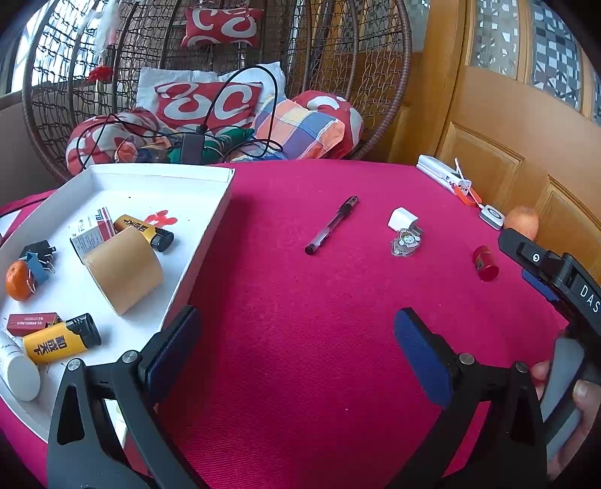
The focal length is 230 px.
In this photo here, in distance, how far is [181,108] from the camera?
0.562 metres

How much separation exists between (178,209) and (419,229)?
0.292 m

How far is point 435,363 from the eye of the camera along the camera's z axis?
67mm

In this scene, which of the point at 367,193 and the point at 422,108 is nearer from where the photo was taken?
the point at 367,193

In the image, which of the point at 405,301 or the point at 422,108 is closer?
the point at 405,301

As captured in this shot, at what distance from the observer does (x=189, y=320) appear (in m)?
0.092

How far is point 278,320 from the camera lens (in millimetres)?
159

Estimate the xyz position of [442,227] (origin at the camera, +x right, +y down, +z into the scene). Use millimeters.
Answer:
(221, -28, 302)

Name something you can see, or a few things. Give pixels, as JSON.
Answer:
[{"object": "tray", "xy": [210, 226]}]

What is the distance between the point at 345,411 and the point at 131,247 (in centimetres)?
17.1

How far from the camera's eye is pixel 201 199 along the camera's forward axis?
263 millimetres

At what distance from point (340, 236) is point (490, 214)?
37.0cm

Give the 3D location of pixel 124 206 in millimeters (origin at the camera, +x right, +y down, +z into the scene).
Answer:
(-219, -50, 230)

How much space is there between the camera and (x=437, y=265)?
23.2 cm

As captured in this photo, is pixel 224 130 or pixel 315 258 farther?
pixel 224 130

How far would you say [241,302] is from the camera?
0.165m

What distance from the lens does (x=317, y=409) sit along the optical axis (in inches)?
4.41

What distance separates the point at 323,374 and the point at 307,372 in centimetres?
1.1
